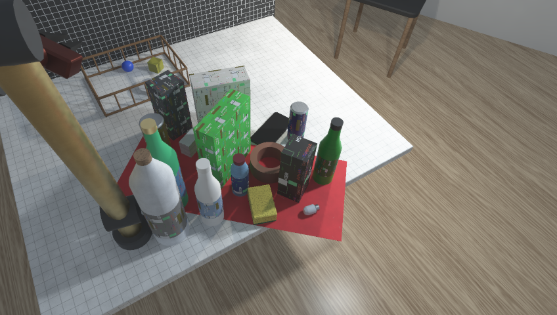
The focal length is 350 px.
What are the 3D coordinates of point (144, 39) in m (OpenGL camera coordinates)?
(-0.476, 0.418, -1.255)

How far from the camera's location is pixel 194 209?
3.098 feet

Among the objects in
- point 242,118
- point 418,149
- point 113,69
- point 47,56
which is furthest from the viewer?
point 418,149

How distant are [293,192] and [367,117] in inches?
16.83

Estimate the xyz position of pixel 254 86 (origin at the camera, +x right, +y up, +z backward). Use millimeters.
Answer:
(-85, 250, -1256)

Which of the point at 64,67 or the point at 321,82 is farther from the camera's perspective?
the point at 321,82

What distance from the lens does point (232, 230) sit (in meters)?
0.913

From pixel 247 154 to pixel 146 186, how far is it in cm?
42.1

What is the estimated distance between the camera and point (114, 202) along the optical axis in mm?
709

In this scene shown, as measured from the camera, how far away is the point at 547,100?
90.65 inches

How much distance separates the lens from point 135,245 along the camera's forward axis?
2.790 feet

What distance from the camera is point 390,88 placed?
2286 millimetres

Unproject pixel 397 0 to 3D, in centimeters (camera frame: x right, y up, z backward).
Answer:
(69.1, 91.3, -206.5)

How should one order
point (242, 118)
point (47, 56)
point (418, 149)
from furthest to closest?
point (418, 149)
point (242, 118)
point (47, 56)

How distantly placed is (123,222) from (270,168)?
39.3 centimetres

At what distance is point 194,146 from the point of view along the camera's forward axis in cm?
103.6

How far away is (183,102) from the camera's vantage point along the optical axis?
1021mm

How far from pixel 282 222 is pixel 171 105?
1.461 feet

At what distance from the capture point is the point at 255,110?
3.884 feet

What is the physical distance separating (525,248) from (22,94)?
196.1cm

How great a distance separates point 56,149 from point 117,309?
447 millimetres

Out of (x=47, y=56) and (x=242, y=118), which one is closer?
(x=47, y=56)
